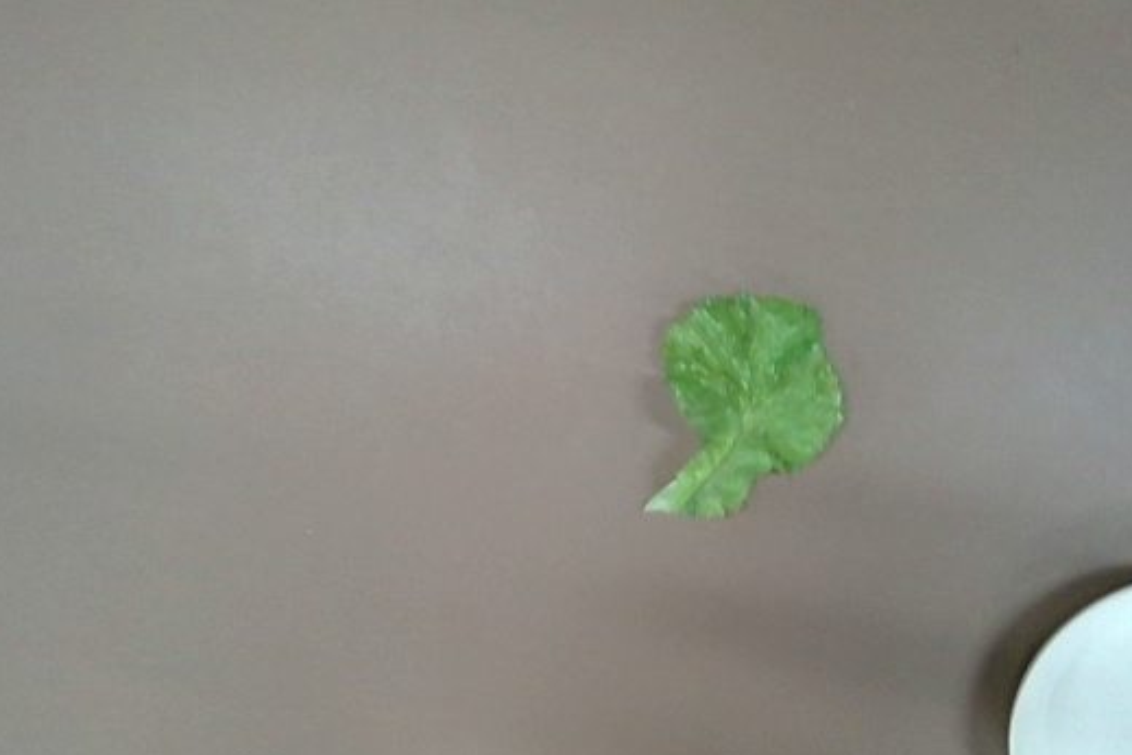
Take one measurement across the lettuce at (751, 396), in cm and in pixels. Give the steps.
Actual span ≈ 14.4 cm
Edge pixels: (739, 510), (763, 298)
Span in the image = sqrt((763 - 739)^2 + (510 - 298)^2) = 213 px
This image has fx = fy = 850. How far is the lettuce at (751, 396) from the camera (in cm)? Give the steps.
Distance = focal length * actual span / span in the image = 850 * 14.4 / 213 = 57.5 cm
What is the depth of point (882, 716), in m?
0.607
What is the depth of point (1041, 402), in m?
0.566
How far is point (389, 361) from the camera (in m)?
0.586
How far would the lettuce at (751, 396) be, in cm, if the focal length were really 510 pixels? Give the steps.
Distance = focal length * actual span / span in the image = 510 * 14.4 / 213 = 34.5 cm
